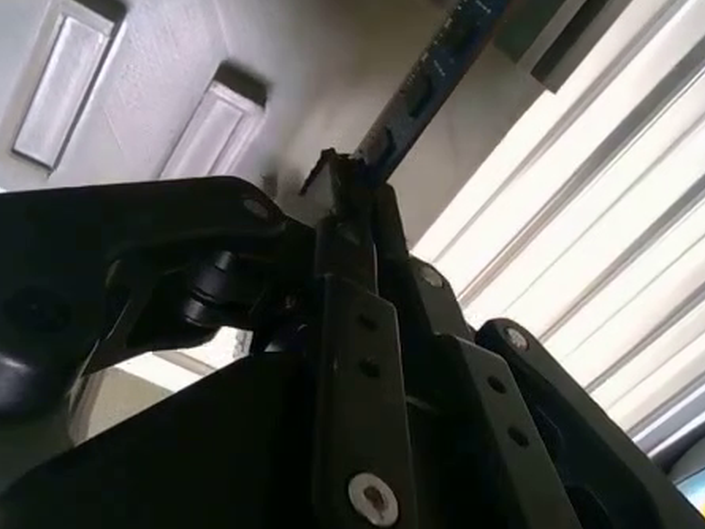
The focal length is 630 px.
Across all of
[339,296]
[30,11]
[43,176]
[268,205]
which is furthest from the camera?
[43,176]

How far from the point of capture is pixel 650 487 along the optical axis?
91mm

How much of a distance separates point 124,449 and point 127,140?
14.7 cm

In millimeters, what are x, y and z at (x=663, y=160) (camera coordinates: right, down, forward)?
(108, -36, 220)

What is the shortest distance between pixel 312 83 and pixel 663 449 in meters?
0.245

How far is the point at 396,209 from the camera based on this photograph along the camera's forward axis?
14.4 centimetres

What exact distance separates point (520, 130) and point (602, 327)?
0.099 meters

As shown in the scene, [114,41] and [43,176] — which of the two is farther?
[43,176]

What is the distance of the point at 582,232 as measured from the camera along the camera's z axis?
235 mm

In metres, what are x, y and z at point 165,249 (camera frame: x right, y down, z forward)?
(-0.028, -0.002, 0.094)

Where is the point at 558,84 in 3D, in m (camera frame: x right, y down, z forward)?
(0.057, -0.050, 0.173)

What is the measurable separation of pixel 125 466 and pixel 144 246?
38 millimetres

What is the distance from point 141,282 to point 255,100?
0.104 metres

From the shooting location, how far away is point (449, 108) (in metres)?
0.195

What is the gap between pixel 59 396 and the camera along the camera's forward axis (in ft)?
0.226

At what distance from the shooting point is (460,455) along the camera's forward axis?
0.083m

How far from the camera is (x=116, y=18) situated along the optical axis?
0.167 m

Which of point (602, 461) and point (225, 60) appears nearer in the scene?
point (602, 461)

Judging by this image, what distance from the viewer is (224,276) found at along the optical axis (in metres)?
0.106

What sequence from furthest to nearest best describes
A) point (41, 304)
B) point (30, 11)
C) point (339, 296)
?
point (30, 11), point (339, 296), point (41, 304)

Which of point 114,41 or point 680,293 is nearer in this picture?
point 114,41

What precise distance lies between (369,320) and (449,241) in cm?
14.4

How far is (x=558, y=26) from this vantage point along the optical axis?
166 millimetres
